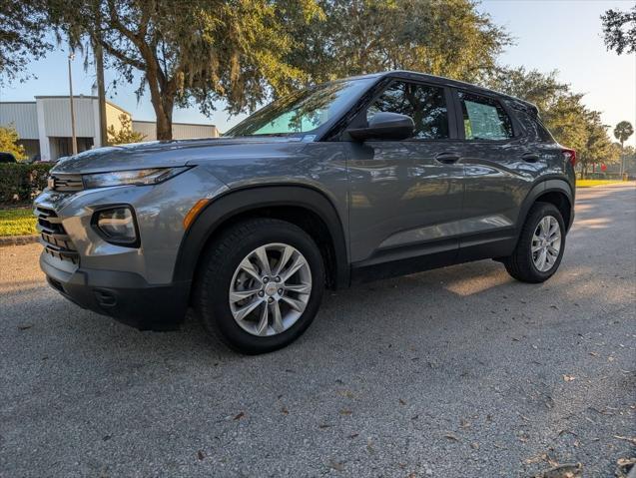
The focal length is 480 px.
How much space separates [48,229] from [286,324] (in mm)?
1616

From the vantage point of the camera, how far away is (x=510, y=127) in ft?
15.2

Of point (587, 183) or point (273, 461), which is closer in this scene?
point (273, 461)

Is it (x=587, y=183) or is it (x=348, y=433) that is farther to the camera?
(x=587, y=183)

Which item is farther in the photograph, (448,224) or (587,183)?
(587,183)

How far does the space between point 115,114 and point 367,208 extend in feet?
170

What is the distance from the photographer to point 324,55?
17.2 meters

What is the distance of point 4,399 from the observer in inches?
102

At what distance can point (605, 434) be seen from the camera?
2299 mm

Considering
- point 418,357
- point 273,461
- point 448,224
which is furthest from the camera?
point 448,224

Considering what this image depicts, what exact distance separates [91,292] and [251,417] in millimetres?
1140

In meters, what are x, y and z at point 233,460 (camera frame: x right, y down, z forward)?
(-0.37, 0.97, 2.09)

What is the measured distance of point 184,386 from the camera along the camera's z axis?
2736 millimetres

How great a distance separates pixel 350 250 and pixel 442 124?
1472mm

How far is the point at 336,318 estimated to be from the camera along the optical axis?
3891 millimetres

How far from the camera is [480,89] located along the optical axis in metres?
4.43

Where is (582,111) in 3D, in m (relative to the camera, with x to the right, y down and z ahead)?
(22.27, -10.76, 40.16)

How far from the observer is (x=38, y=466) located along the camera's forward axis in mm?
2037

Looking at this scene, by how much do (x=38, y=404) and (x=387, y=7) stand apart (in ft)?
57.5

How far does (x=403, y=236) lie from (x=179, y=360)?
183cm

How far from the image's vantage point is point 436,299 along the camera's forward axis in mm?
4426

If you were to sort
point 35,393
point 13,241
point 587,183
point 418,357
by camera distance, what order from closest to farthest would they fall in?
point 35,393, point 418,357, point 13,241, point 587,183

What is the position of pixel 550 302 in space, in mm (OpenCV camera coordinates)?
(2139, 588, 4387)
